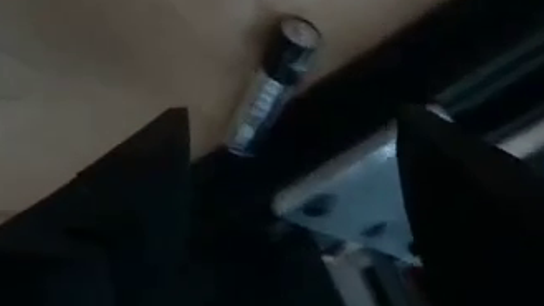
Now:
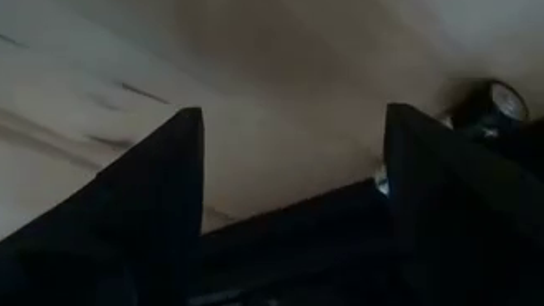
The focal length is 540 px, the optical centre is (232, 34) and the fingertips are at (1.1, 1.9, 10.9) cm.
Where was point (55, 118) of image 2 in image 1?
out of view
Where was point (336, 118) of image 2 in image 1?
[167, 82]
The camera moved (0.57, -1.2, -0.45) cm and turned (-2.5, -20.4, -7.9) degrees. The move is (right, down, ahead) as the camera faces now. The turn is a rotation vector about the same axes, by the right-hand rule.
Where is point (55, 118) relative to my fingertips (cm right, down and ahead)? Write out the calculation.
In image 1: out of view, so can't triangulate
Estimated depth ≈ 12.2 cm
Right of the camera = (x − centre x) × depth / focal length = (55 − 232) × 12.2 / 540 = -4.0 cm
Down from the camera = (y − centre y) × depth / focal length = (118 − 34) × 12.2 / 540 = 1.9 cm
Offset = (right, down, depth) − fingertips = (-4.0, 1.9, 12.2) − (1.1, 1.9, 10.9) = (-5.1, 0.0, 1.3) cm
Between the fingers? no
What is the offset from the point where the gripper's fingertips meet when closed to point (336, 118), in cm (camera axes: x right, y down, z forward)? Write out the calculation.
In image 1: (167, 82)
Lens distortion: small
Corrected for the turn = (167, 82) rotated by (2.5, 20.4, 7.9) degrees = (357, 63)
Parallax in y = 63 − 118 = -55 px
Pixels from centre = 63 − 34 = 29 px
Depth = (focal length × move down − pixels from centre × move ahead) / parallax = (540 × (-1.2) − 29 × (-0.45)) / (-55) = (-648 − (-13.05)) / (-55) = -634.95 / (-55) = 11.5 cm
Right of the camera = (x − centre x) × depth / focal length = (336 − 232) × 11.5 / 540 = 2.2 cm
Down from the camera = (y − centre y) × depth / focal length = (118 − 34) × 11.5 / 540 = 1.8 cm
Offset = (right, down, depth) − fingertips = (2.2, 1.8, 11.5) − (1.1, 1.9, 10.9) = (1.1, -0.1, 0.6) cm
Between the fingers? maybe
